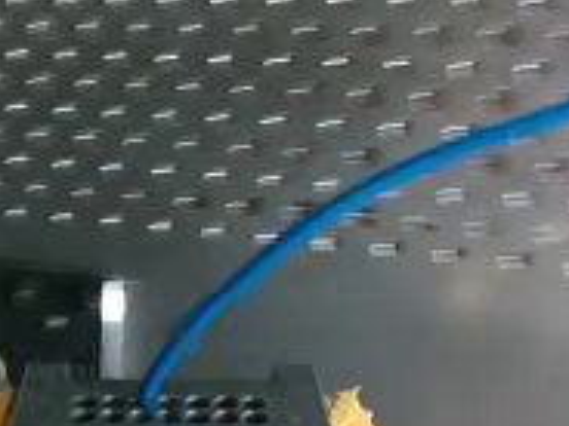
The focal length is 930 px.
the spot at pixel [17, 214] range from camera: 0.35 m
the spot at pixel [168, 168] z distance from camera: 0.34 m
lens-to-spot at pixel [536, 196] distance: 0.31 m
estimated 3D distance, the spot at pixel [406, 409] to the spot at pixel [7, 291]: 0.15 m
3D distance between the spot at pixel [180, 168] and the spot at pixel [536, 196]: 0.12 m
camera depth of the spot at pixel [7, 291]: 0.35 m
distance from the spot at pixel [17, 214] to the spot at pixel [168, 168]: 0.06 m
